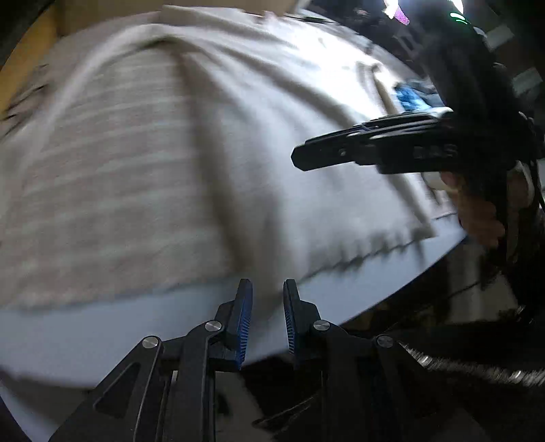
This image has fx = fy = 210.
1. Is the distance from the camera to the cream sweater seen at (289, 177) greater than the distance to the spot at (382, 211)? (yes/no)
no
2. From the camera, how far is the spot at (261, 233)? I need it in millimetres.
169 mm.
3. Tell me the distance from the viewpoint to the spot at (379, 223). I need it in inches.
Estimated at 9.1 in.
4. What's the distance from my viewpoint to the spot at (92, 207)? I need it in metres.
Estimated at 0.122 m.
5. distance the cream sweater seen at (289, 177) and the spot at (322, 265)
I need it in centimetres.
approx 8.8 cm
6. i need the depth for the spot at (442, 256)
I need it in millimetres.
Maybe 305 mm.
